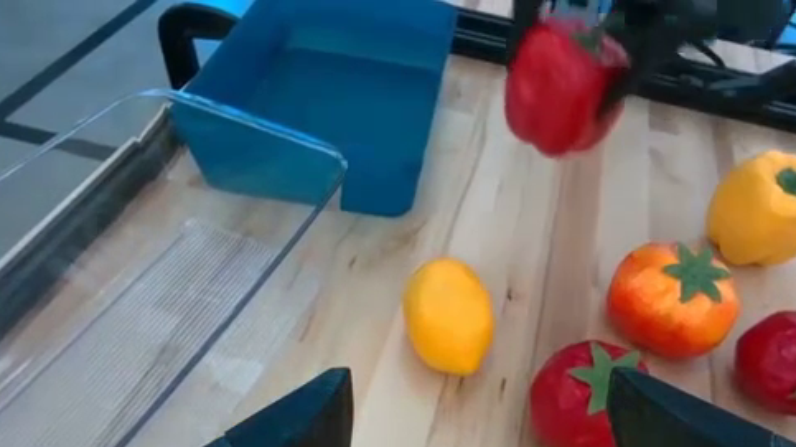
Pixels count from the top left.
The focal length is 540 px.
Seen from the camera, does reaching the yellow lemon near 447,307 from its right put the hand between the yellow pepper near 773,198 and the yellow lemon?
yes
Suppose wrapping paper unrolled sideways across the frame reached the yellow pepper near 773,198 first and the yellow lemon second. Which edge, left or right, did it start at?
right
